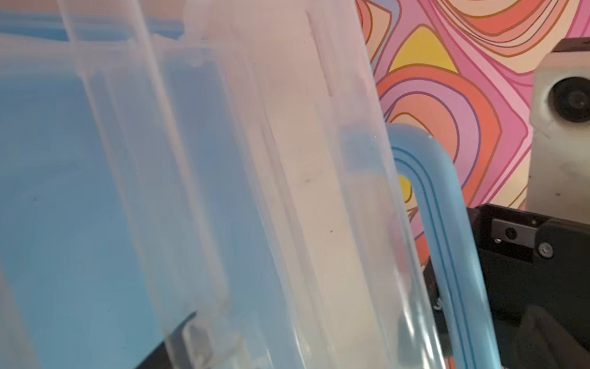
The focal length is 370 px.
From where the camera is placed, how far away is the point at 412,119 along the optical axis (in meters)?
0.63

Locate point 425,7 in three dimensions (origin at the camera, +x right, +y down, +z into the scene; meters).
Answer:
(0.218, -0.277, 0.568)

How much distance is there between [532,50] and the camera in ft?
1.67

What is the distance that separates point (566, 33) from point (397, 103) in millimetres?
286

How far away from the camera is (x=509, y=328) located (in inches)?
6.47

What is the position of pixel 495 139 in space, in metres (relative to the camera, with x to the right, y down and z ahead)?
(0.335, -0.067, 0.573)

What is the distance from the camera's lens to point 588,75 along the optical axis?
0.13 m

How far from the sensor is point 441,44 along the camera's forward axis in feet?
1.88

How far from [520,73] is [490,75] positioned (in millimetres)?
45

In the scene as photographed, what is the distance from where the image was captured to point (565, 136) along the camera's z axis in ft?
0.48

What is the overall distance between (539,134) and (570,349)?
11.2cm

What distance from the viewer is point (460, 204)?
0.14 meters

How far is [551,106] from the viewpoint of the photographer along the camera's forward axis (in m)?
0.14

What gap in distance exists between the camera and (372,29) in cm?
62.0

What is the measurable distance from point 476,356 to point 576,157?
9.1cm

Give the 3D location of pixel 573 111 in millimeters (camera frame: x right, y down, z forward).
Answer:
(118, -28, 138)

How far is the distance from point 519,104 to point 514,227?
0.48m
